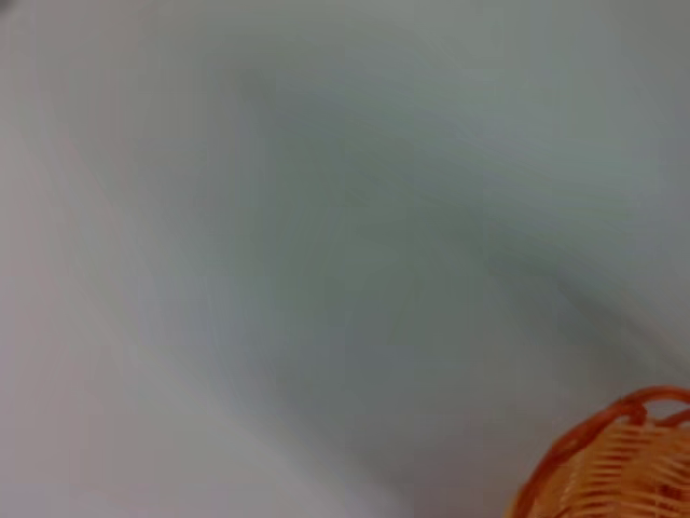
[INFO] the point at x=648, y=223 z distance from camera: 0.295 m
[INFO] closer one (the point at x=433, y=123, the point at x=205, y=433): the point at x=205, y=433
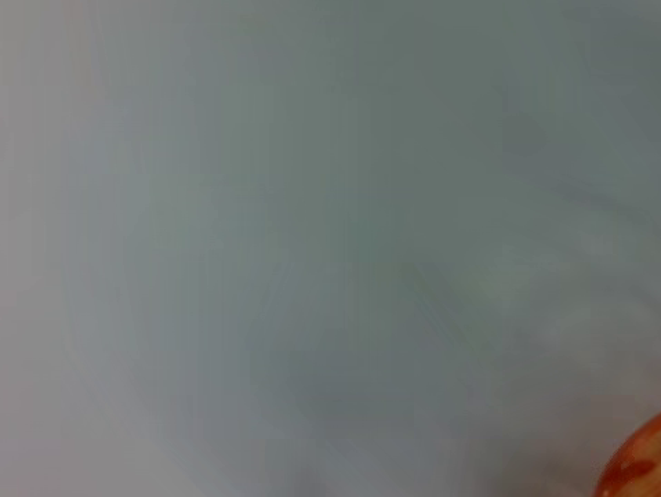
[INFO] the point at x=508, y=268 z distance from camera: 0.232 m
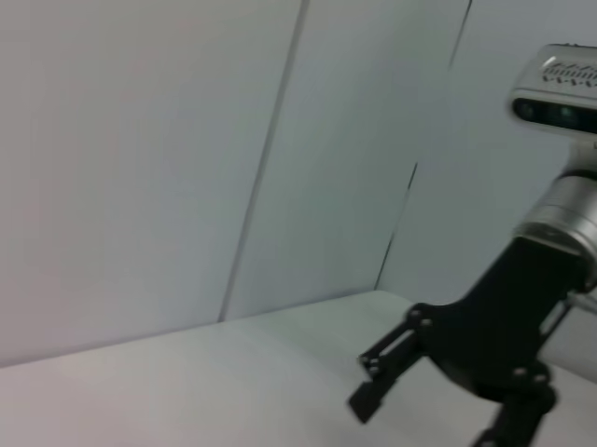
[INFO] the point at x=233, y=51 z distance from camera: 0.513 m
